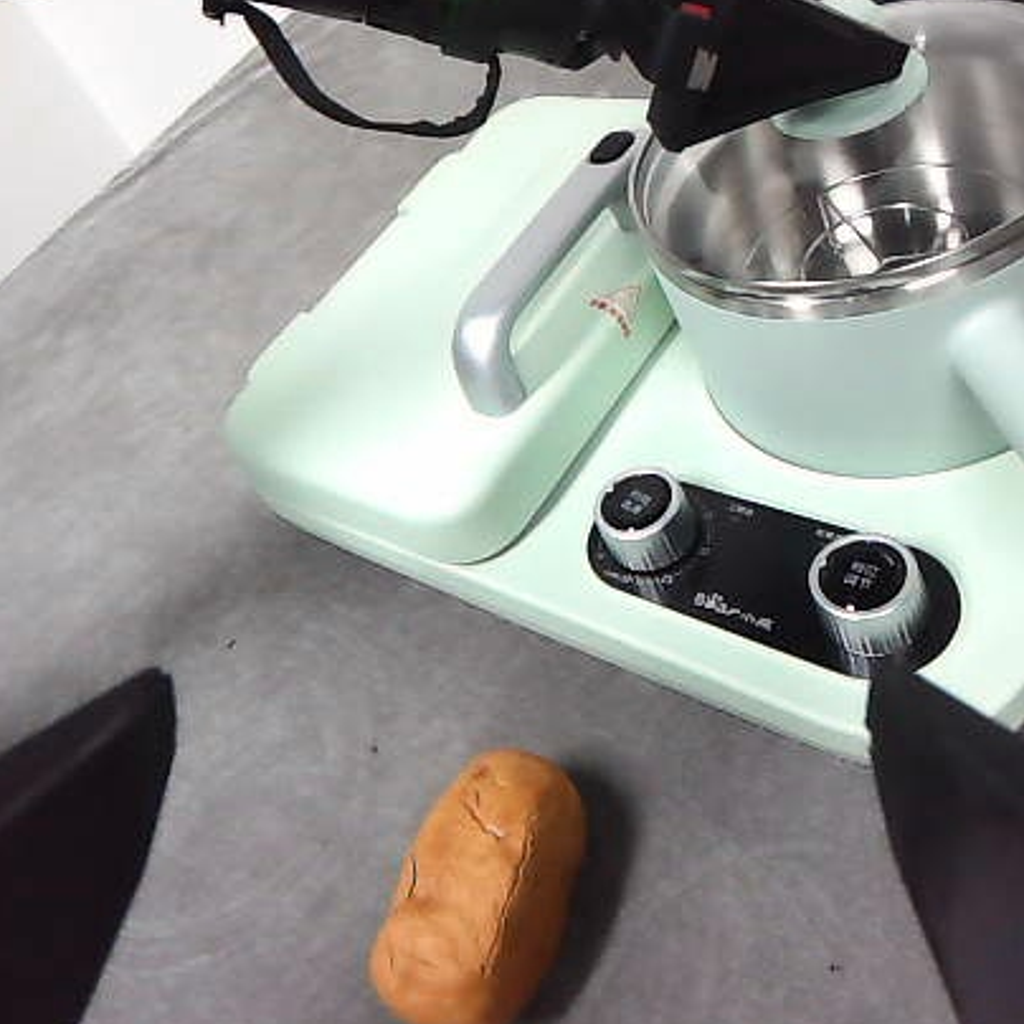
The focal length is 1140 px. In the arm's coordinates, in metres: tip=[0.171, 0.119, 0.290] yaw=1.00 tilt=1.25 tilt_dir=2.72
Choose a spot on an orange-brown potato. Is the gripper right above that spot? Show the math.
Orange-brown potato: pixel (482, 888)
Spot straight below the gripper: below the image
Gap right in the image: about -0.111 m
Gap up in the image: about 0.105 m
Image right, in the arm's axes = (cos(yaw), sin(yaw)) = (cos(1.00), sin(1.00)) = (0.540, 0.841)
Image up, in the arm's axes = (-sin(yaw), cos(yaw)) = (-0.841, 0.540)
Move = gap right * image right + gap up * image up = -0.111 * (0.540, 0.841) + 0.105 * (-0.841, 0.540) = (-0.148, -0.037) m
Goal = tip + move = (0.171, 0.119) + (-0.148, -0.037) = (0.023, 0.082) m
Length of the move = sqrt((-0.148)^2 + (-0.037)^2) = 0.153 m
Lined up (within 0.02 m)? 0.153 >= 0.02, so no
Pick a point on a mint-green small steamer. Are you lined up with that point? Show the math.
Mint-green small steamer: pixel (880, 356)
Spot straight below the gripper: below the image
Gap right in the image: about 0.056 m
Gap up in the image: about 0.208 m
Image right, in the arm's axes = (cos(yaw), sin(yaw)) = (cos(1.00), sin(1.00)) = (0.540, 0.841)
Image up, in the arm's axes = (-sin(yaw), cos(yaw)) = (-0.841, 0.540)
Move = gap right * image right + gap up * image up = 0.056 * (0.540, 0.841) + 0.208 * (-0.841, 0.540) = (-0.145, 0.159) m
Goal = tip + move = (0.171, 0.119) + (-0.145, 0.159) = (0.026, 0.278) m
Length of the move = sqrt((-0.145)^2 + 0.159^2) = 0.215 m
Lined up (within 0.02 m)? 0.215 >= 0.02, so no
